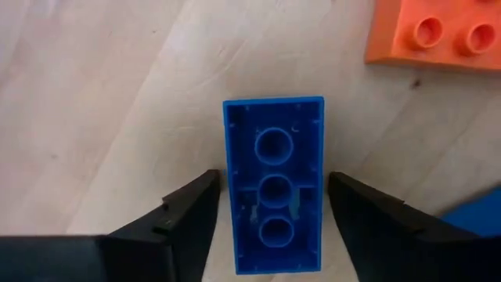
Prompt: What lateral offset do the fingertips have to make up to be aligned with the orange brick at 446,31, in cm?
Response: Right by 4.8 centimeters

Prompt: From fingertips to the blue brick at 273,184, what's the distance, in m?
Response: 0.014 meters

